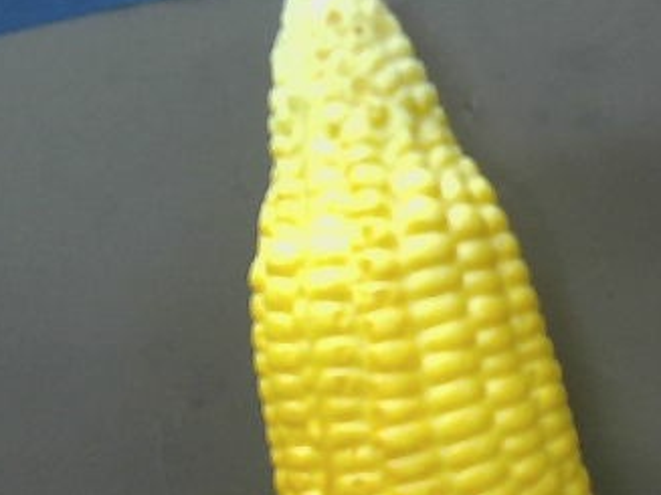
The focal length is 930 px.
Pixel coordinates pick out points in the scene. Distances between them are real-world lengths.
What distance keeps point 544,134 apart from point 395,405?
0.182 ft

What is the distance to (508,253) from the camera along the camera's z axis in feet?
0.43

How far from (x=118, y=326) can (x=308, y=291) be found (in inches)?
2.18

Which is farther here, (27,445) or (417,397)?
(27,445)

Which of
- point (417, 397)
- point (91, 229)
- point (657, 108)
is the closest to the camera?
point (417, 397)

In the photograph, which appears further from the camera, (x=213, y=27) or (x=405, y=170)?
(x=213, y=27)

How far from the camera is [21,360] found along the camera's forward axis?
0.572 ft

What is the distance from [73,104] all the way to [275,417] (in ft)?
0.22

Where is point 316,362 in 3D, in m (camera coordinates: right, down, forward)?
(-0.002, 0.015, 0.126)

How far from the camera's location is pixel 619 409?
15.6cm

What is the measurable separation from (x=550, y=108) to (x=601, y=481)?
66 millimetres

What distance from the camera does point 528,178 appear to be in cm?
15.2

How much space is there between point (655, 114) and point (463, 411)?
0.200 ft

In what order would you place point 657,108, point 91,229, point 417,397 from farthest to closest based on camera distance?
point 91,229 → point 657,108 → point 417,397

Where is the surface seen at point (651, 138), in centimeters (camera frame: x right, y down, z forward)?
(5.2, -1.8, 14.7)

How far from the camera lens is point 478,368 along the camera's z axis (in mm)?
123

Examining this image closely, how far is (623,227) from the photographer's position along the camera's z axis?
0.494 ft

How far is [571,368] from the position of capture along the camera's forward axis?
15.6 cm

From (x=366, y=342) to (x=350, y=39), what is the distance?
1.65 inches

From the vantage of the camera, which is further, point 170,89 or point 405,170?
point 170,89

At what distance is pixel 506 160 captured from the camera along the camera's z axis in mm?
153

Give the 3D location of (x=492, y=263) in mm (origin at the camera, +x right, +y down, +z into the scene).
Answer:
(22, 2, 127)

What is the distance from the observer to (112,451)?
17.4 cm
